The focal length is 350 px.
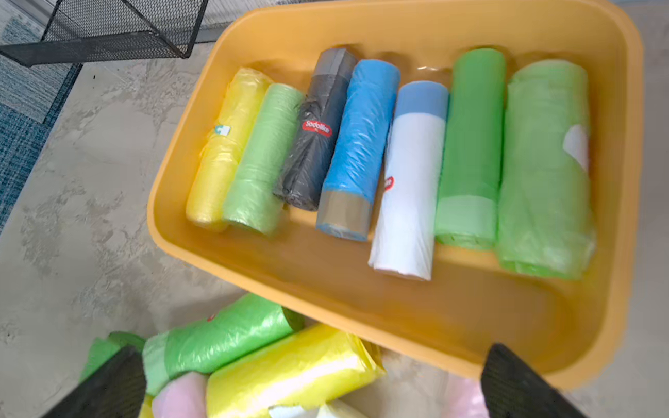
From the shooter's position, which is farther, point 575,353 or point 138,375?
point 575,353

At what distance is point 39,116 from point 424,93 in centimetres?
68.4

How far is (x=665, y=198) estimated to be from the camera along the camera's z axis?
25.5 centimetres

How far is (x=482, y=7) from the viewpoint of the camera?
0.27m

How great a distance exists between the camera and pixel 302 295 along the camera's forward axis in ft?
0.86

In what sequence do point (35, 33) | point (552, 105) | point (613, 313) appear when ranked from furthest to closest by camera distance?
1. point (35, 33)
2. point (552, 105)
3. point (613, 313)

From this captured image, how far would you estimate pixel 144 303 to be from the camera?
37.8 cm

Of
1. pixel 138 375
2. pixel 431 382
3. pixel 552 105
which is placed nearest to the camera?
pixel 138 375

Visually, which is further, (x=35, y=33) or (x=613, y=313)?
(x=35, y=33)

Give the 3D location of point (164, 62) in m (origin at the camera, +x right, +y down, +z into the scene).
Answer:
(-0.262, -0.211, 0.499)

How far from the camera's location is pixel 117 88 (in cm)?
52.0

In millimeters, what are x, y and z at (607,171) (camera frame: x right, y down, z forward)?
(164, -22, 221)

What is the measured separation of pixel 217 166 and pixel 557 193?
0.907ft

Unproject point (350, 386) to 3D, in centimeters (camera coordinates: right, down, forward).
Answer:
(1.0, 11.5, 25.7)

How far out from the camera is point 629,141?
204 mm

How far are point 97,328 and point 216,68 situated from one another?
0.30 metres

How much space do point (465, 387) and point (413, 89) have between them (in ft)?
0.66

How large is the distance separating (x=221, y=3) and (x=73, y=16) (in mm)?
246

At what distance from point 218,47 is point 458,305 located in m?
0.32

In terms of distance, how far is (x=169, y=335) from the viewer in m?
0.31

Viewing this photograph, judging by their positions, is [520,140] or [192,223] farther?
[192,223]

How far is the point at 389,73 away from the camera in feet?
1.00

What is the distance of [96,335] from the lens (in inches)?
15.26
